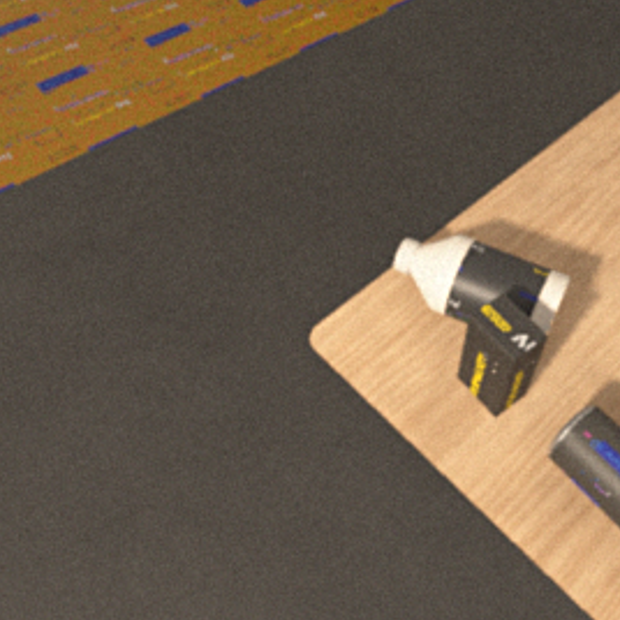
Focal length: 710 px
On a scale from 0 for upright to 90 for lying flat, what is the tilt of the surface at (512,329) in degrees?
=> 90 degrees
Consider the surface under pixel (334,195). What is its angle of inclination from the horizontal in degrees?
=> 0 degrees
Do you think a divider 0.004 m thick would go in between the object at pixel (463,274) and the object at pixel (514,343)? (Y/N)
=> Y
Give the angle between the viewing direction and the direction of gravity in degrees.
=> 34 degrees
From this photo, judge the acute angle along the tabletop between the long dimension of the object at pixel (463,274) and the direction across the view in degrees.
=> 30 degrees
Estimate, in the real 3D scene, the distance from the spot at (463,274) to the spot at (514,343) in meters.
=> 0.090 m
